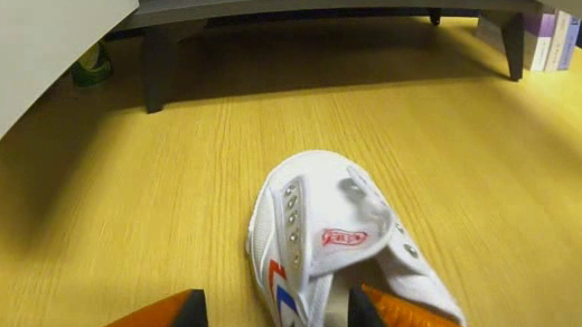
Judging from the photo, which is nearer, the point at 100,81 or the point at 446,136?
the point at 446,136

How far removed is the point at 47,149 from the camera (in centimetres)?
31.7

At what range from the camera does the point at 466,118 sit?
1.116 ft

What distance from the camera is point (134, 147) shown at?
0.320 meters

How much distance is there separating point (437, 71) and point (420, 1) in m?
0.149

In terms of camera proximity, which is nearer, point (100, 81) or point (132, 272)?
point (132, 272)

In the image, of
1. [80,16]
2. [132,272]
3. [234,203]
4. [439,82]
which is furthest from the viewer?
[439,82]

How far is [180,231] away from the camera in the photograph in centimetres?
24.7

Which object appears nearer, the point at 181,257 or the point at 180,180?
the point at 181,257

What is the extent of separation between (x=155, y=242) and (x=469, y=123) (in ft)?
1.027

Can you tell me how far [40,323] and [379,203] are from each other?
0.240 m

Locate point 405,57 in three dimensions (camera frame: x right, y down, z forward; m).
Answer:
(0.159, -0.160, 0.451)

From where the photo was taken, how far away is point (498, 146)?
0.987 feet

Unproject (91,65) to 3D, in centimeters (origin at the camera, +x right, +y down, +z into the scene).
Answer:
(-25.8, -13.8, 39.3)

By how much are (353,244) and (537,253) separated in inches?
6.19

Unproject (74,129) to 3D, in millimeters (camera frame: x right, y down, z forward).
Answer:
(-239, -37, 342)

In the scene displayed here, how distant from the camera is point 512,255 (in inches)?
8.38

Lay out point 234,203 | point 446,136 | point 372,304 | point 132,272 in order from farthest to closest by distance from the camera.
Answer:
point 446,136 → point 234,203 → point 132,272 → point 372,304

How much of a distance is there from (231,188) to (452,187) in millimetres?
177

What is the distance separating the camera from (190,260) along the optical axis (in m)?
0.228

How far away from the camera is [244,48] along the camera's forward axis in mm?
483

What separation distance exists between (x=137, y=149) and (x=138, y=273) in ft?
0.491

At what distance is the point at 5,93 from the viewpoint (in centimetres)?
12.0
